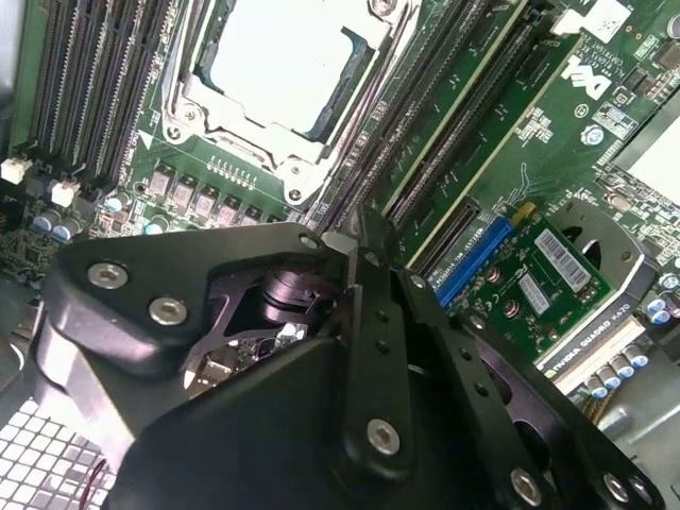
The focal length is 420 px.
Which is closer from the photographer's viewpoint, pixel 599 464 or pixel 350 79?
pixel 599 464

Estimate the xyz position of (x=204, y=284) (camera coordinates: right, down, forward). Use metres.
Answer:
(-0.026, 0.006, 0.083)

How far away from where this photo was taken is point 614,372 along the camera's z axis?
0.732ft

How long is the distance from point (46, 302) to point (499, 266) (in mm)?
156

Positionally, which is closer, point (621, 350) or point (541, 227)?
point (541, 227)

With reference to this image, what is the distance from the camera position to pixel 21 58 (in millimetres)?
160

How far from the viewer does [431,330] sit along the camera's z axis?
0.340ft

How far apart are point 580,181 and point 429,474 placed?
15.5 centimetres

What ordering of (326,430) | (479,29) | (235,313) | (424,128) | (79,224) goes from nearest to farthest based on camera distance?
1. (326,430)
2. (235,313)
3. (479,29)
4. (424,128)
5. (79,224)

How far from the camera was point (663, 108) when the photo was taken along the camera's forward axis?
0.524 feet

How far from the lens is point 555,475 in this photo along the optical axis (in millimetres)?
91

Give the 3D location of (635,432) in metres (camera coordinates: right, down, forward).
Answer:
(0.155, 0.094, 0.217)

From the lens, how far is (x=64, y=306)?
2.66 inches

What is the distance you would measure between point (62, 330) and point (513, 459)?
7.9cm

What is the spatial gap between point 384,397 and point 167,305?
4.1 cm

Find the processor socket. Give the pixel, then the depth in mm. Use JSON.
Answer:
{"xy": [282, 64], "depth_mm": 153}

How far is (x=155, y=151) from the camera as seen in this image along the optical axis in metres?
0.178

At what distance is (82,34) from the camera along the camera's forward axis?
0.508 feet
